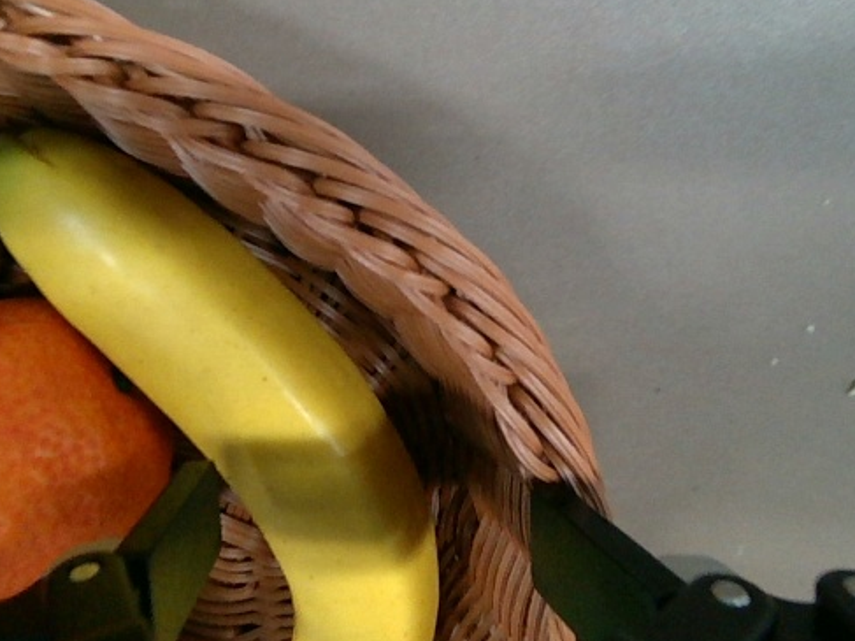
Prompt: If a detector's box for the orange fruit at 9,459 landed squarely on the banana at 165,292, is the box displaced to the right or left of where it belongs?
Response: right

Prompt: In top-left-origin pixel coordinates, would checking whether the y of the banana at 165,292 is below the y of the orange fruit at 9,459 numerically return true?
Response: yes

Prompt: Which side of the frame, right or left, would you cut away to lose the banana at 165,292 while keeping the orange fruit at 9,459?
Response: right

